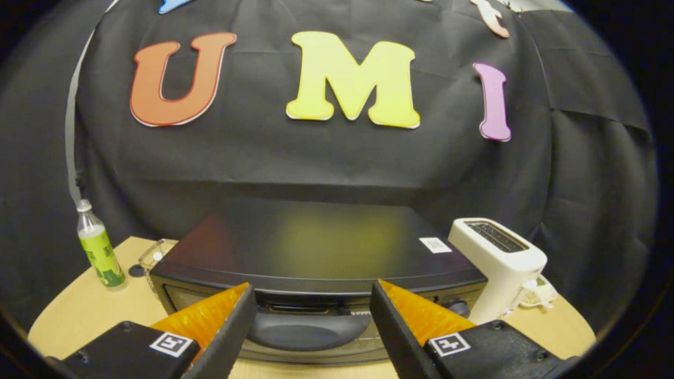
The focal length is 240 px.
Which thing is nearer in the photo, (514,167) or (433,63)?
(433,63)

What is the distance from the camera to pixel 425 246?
0.830 ft

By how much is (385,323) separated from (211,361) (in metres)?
0.090

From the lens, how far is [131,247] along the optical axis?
417 mm

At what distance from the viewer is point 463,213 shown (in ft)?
2.165

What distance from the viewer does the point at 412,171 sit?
0.595 meters

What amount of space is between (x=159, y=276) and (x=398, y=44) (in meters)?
0.771

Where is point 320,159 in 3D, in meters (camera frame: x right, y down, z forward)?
(-0.037, -0.080, 0.552)

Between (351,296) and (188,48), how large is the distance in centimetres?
72.7

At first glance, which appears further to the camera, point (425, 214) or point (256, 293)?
point (425, 214)

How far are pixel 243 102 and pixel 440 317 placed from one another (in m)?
0.577

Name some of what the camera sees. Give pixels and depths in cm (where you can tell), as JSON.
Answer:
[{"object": "toaster oven", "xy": [316, 248], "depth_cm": 23.1}, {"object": "white toaster", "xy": [501, 264], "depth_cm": 26.9}, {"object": "bottle", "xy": [98, 248]}]

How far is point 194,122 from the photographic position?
0.476 metres

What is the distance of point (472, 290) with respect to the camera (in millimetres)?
185

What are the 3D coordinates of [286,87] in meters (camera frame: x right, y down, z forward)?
(-0.115, -0.286, 0.517)

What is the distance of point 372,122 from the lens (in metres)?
0.569

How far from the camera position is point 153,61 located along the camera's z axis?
409 mm

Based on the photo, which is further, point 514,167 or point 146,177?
point 514,167
